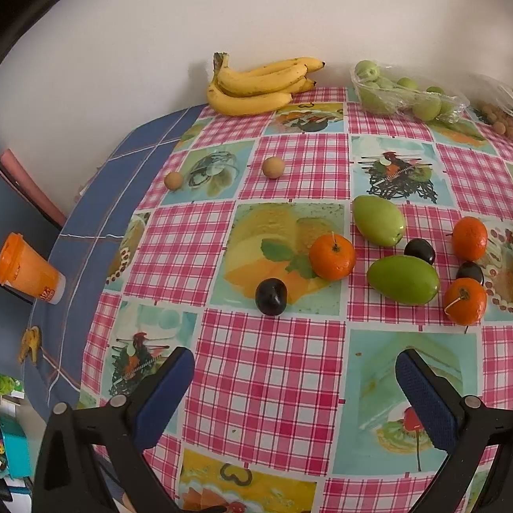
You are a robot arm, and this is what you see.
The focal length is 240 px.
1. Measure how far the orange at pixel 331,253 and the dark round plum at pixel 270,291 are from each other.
5.4 cm
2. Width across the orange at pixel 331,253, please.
3.6 cm
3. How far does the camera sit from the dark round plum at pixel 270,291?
18.0 cm
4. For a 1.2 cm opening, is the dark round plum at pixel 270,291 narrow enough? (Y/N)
N
